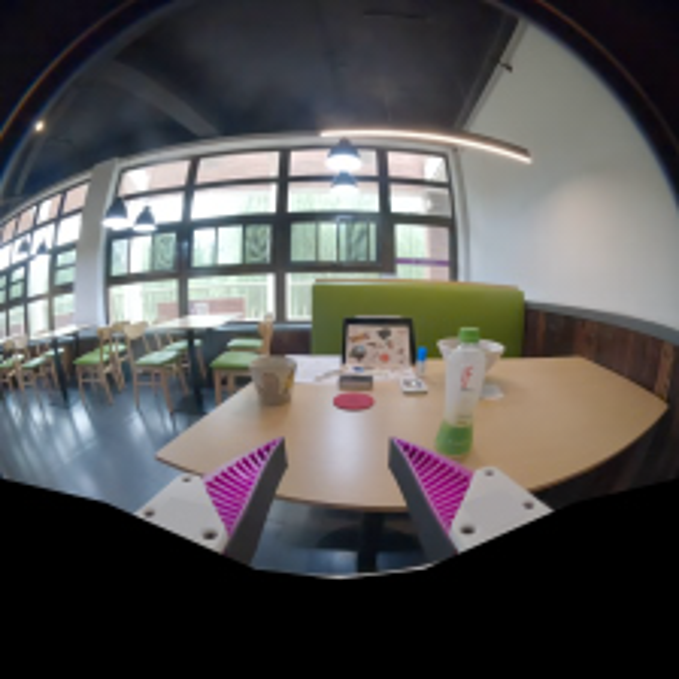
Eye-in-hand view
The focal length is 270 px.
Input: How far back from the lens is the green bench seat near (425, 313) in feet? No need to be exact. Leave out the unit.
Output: 5
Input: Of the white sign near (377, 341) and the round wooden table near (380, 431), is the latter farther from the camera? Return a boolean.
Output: false
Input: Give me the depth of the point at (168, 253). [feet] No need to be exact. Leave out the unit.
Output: 9
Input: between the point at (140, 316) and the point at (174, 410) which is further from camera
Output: point at (140, 316)
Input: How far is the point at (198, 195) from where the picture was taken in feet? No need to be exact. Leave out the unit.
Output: 9
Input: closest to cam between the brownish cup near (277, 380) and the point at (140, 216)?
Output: brownish cup near (277, 380)
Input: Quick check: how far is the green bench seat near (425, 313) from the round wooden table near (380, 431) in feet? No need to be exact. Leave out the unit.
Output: 4
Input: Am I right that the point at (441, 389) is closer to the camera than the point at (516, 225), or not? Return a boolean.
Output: true
